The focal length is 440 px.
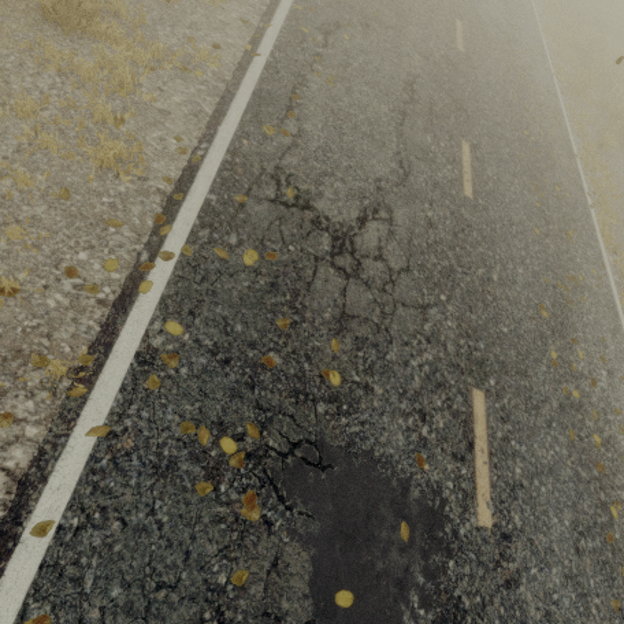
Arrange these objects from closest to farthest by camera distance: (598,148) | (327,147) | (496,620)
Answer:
(496,620) → (327,147) → (598,148)

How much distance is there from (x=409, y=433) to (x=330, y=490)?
42.5 inches

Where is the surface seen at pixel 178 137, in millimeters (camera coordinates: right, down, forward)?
(-1499, -1942, 5218)

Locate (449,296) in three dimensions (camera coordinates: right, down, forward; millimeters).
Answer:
(1769, -179, 5589)

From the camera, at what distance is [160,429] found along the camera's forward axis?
11.0 ft

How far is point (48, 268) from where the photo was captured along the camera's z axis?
12.6 ft

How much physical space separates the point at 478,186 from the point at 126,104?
5.29m

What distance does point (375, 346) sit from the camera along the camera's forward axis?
4.63 m

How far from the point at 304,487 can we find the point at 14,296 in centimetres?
281

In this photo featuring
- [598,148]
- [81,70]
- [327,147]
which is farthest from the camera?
[598,148]

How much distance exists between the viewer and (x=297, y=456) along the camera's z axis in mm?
3655

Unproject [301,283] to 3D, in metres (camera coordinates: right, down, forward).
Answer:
(-0.10, -0.27, 4.69)

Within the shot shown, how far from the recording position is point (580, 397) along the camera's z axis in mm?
5804

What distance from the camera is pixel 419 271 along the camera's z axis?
558 cm

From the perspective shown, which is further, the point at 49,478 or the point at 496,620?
the point at 496,620

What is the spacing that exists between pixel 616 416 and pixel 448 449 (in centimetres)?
341

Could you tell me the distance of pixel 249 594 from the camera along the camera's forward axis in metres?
2.97

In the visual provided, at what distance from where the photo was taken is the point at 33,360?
133 inches

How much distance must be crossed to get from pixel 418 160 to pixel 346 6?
3.88 meters

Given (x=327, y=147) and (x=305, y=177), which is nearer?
(x=305, y=177)

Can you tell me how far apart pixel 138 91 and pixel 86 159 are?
4.23 ft

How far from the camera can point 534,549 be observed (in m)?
4.15

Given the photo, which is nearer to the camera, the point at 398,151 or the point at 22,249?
the point at 22,249
